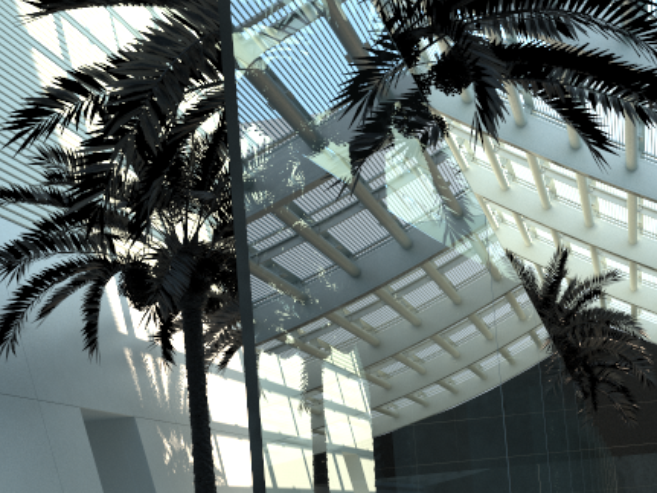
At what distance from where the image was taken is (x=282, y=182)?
2.34m

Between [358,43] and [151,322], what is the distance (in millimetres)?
19303

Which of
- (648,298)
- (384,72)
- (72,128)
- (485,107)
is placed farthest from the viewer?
(648,298)

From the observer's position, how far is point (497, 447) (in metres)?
5.42

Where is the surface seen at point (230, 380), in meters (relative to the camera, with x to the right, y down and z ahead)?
(-1.85, 2.59, 25.65)

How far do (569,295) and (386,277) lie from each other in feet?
86.8

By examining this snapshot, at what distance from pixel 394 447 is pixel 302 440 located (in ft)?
2.85

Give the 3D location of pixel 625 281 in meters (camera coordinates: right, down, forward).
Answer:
(7.39, 0.86, 32.63)

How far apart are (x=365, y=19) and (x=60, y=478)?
14.0 m

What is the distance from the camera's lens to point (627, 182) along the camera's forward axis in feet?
68.6

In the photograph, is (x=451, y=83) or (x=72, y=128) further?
(x=72, y=128)

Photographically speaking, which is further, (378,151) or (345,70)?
(378,151)

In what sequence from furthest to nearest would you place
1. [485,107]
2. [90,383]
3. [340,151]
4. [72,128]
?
[72,128] > [90,383] > [485,107] > [340,151]

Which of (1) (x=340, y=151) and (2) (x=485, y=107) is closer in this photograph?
(1) (x=340, y=151)

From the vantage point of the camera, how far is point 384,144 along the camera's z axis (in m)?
3.47

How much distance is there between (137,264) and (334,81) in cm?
1300

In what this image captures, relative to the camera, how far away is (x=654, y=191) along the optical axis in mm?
20792

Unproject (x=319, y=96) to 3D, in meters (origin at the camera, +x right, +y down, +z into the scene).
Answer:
(-0.01, -0.30, 2.74)

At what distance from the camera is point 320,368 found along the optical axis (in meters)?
2.45

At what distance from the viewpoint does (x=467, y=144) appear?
2712 cm

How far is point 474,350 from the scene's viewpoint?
196 inches

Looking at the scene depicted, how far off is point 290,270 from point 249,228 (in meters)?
0.24

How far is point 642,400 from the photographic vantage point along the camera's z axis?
38390 millimetres
